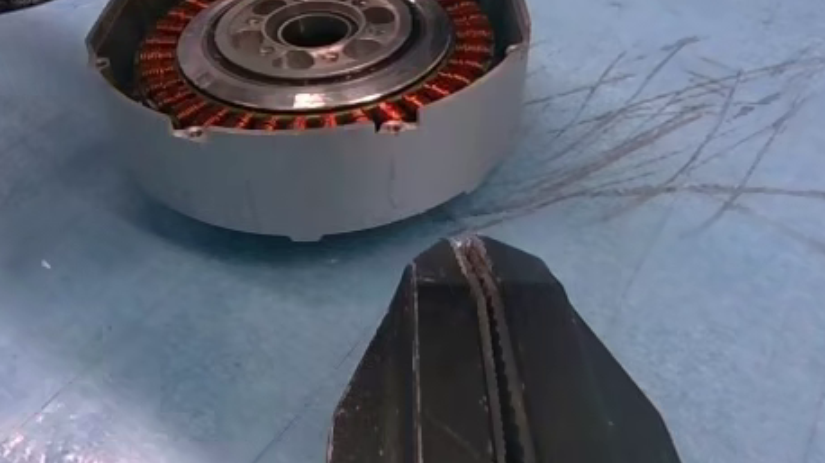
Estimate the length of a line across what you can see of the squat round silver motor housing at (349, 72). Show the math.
Actual size ≈ 8.6 cm
Endpoints: (112, 123), (528, 34)
Size in the image = √((528 - 112)² + (123 - 34)²) = 425 px
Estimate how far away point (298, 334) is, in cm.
13.2
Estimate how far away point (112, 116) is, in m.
0.14
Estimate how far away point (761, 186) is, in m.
0.16
